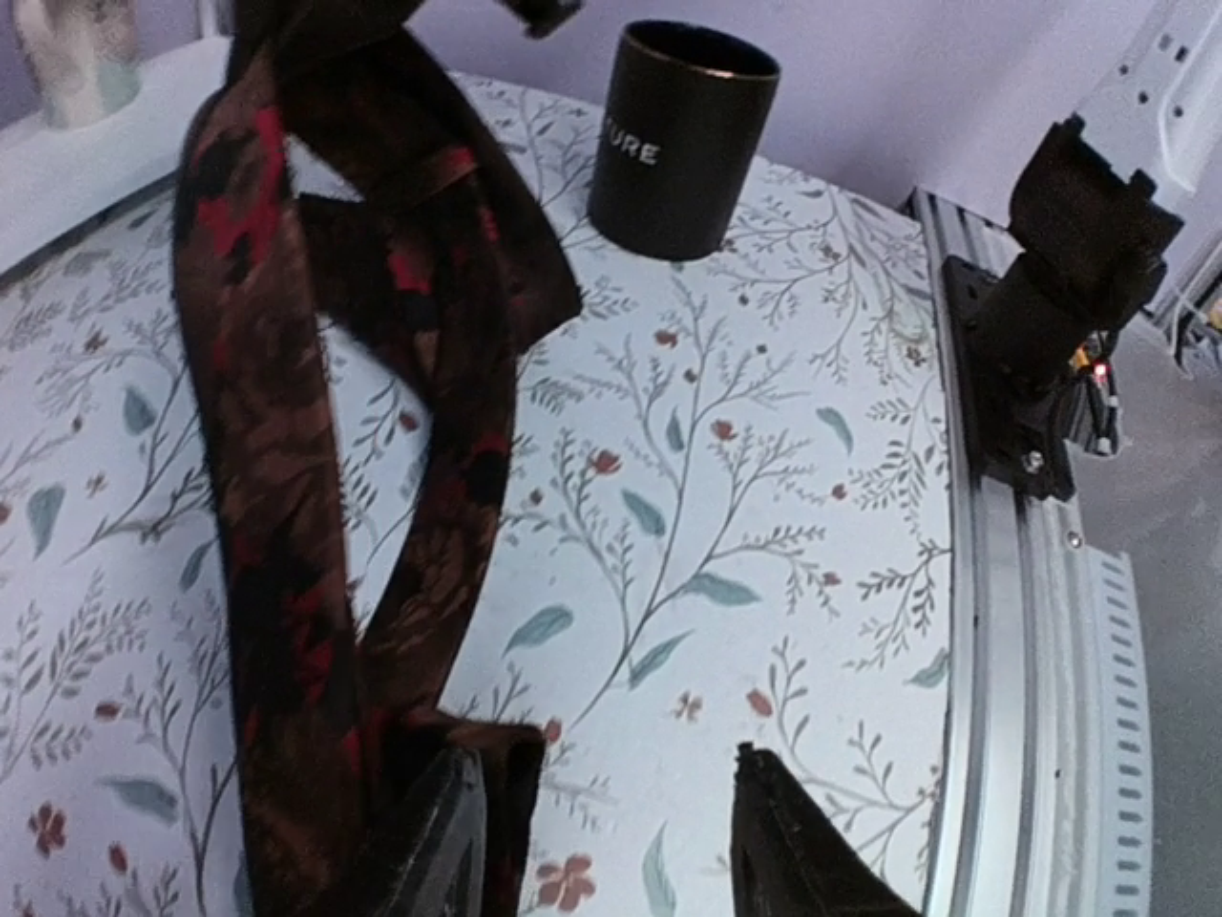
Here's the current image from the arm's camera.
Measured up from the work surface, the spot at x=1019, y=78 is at 5.1 in.
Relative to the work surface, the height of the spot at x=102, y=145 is 1.4 in.
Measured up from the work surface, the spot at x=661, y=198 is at 1.5 in.
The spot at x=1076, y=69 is 6.4 in above the work surface.
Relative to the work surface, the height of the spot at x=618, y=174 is 1.6 in.
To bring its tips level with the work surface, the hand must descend 3.9 in.
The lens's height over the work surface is 8.0 in.
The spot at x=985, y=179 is 1.3 in above the work surface.
